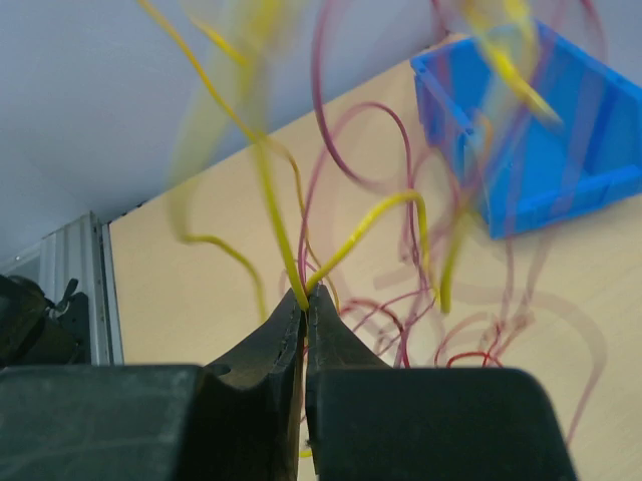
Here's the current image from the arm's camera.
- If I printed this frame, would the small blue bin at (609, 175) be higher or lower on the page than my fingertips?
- The small blue bin at (609, 175) is higher in the frame.
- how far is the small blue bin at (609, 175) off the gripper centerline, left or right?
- 0.277 metres right to line up with the small blue bin at (609, 175).
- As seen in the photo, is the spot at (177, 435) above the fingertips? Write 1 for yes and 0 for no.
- 0.
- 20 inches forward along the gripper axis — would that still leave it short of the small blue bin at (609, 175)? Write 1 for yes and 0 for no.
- 0
